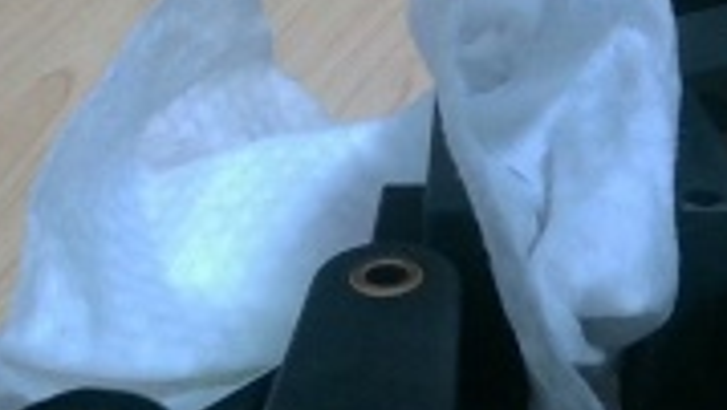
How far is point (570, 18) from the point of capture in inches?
3.21

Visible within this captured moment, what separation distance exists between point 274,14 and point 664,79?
220mm

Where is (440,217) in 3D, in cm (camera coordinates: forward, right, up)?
(8.4, 0.8, -0.1)

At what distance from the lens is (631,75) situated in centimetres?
8.1

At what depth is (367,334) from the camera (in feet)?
0.226

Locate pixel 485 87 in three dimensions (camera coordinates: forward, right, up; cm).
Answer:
(8.7, 1.2, 1.2)

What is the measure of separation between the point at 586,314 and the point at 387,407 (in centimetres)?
2.3

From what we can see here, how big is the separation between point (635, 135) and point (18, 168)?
21.5 centimetres

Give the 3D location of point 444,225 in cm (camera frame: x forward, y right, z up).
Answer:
(8.3, 0.8, -0.2)

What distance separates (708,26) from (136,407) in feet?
0.341

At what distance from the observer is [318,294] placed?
2.90 inches

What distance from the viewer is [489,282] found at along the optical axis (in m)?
0.082

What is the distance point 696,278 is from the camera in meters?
0.078

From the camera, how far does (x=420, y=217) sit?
0.090m

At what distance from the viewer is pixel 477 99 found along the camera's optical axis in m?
0.086

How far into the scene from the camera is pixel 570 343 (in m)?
0.076
